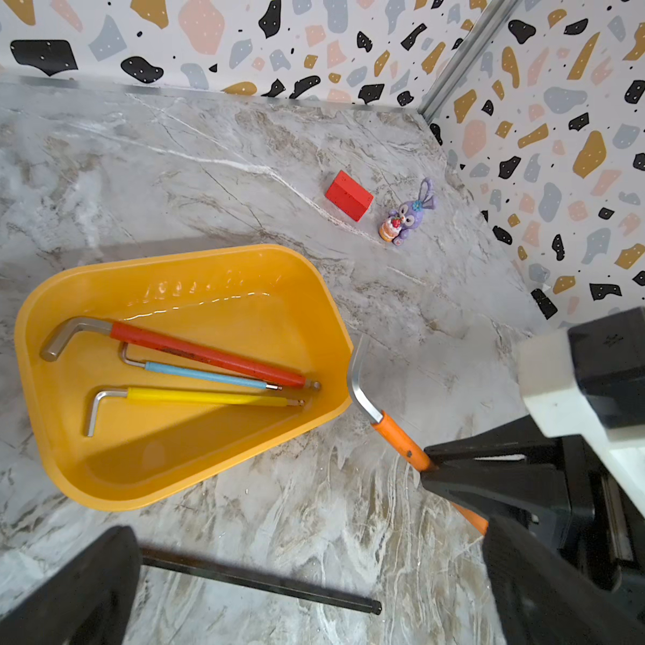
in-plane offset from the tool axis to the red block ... Right by 4.4 cm; up by 2.9 cm
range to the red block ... 48.0 cm
